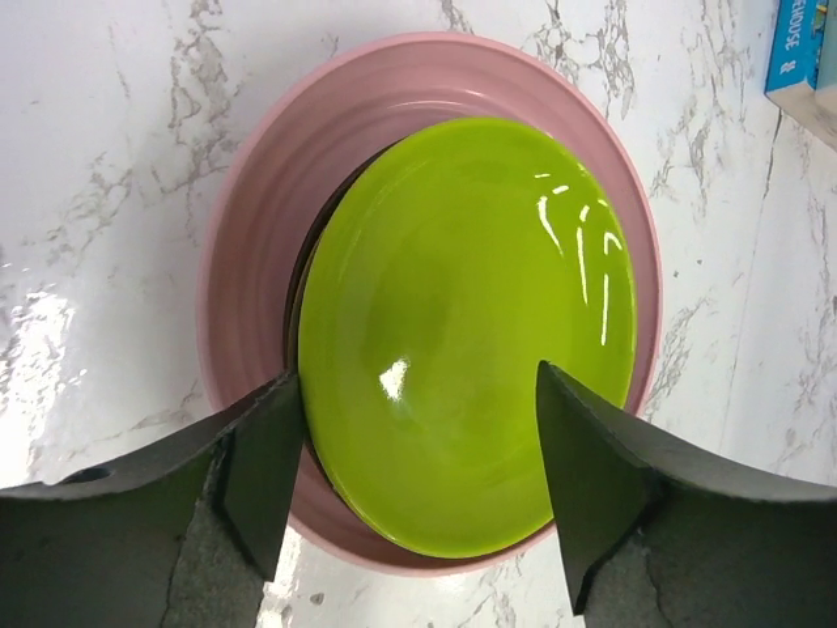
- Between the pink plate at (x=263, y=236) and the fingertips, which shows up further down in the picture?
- In the picture, the fingertips appear further down.
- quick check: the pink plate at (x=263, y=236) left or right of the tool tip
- Left, no doubt.
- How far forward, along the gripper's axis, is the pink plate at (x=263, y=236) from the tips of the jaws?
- Approximately 4.1 centimetres.
